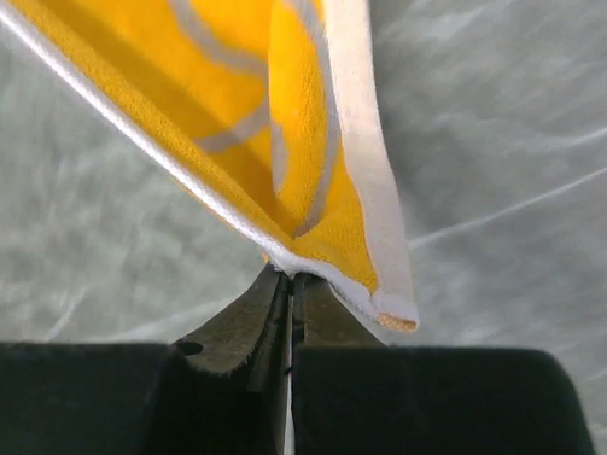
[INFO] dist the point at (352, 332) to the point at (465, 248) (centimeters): 18.6
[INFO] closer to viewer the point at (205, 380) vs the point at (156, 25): point at (205, 380)
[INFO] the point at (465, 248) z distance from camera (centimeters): 25.4
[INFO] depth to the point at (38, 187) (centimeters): 26.0
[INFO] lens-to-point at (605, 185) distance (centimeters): 23.3
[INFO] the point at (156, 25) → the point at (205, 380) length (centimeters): 19.5
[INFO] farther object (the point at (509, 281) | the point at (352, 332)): point at (509, 281)
